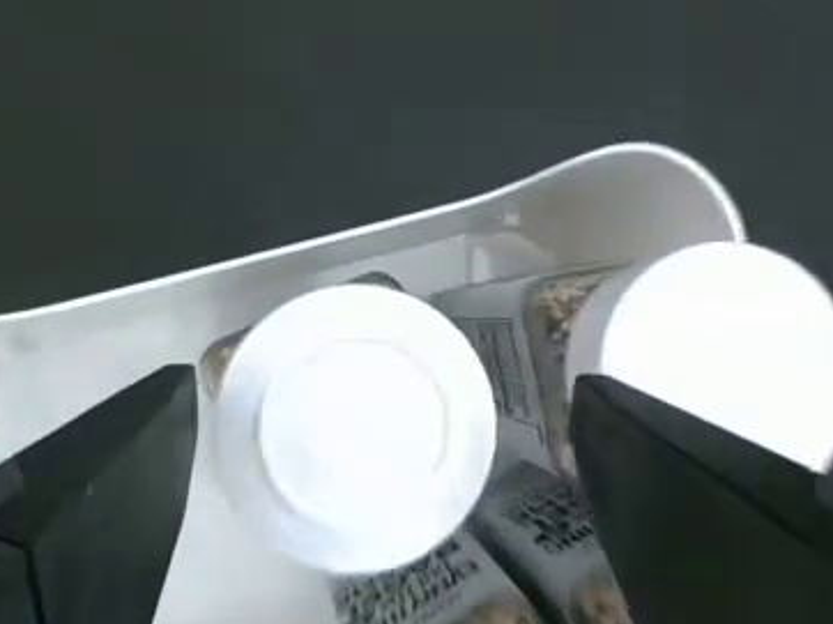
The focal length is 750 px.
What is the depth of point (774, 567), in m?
0.067
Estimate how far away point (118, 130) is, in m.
0.230
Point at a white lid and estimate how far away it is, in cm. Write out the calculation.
Location: (355, 415)
Endpoints: (354, 286), (354, 572)
Apparent span = 572 − 286 = 286 px
Actual span ≈ 4.0 cm
Depth = focal length × actual span ÷ apparent span = 750 × 4.0 ÷ 286 = 10.5 cm
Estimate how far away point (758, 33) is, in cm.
24.8
